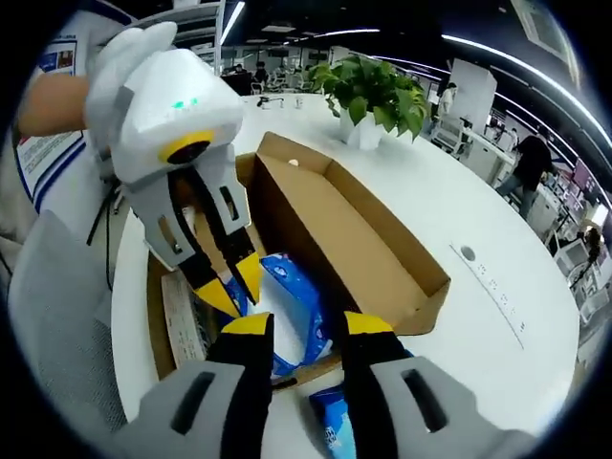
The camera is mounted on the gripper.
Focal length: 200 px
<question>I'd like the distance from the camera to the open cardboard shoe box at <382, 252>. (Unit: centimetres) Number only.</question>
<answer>24.8</answer>
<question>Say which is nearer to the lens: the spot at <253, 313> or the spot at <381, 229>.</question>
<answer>spot at <253, 313></answer>
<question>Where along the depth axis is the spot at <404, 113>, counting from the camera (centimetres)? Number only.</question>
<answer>41.2</answer>
